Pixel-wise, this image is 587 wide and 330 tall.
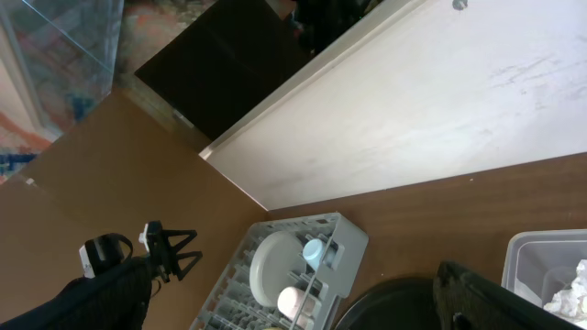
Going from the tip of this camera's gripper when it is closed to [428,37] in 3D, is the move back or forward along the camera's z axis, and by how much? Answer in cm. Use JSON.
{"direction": "forward", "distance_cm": 36.8}

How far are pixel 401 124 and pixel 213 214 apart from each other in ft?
2.688

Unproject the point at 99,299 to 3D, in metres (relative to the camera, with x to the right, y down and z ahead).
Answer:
(-0.046, 0.032, 0.070)

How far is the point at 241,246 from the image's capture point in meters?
1.039

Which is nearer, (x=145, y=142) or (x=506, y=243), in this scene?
(x=506, y=243)

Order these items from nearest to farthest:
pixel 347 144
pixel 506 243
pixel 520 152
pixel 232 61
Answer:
pixel 506 243, pixel 520 152, pixel 347 144, pixel 232 61

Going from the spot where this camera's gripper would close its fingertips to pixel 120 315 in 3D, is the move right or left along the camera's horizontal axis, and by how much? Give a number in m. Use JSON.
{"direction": "left", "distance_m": 0.046}

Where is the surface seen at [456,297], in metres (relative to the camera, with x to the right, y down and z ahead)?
(0.046, 0.037, 0.083)

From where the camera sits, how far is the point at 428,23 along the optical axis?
17.63 inches

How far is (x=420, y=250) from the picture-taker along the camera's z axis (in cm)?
60.1

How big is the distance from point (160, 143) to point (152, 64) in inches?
12.48

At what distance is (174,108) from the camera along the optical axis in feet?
3.870

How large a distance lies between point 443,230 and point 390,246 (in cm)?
12.4

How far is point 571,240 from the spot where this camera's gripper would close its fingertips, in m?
0.413

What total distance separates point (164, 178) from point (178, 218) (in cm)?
15.8

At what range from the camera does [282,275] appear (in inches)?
27.24

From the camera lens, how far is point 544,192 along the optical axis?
494 mm

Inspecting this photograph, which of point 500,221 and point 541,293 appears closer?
point 541,293

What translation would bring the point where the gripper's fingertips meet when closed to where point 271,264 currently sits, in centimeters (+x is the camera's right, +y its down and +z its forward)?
(-4.5, 19.5, 58.7)

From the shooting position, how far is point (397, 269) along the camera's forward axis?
0.613m

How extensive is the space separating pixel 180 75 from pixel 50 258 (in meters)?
0.769

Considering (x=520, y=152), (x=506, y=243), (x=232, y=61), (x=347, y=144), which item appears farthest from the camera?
(x=232, y=61)

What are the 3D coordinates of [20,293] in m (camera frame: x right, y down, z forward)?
(-0.741, 0.355, 0.810)

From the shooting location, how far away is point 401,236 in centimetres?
66.5

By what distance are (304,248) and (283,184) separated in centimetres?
39.5

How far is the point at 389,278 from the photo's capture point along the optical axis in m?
0.615

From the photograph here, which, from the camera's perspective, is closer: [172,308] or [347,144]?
[347,144]
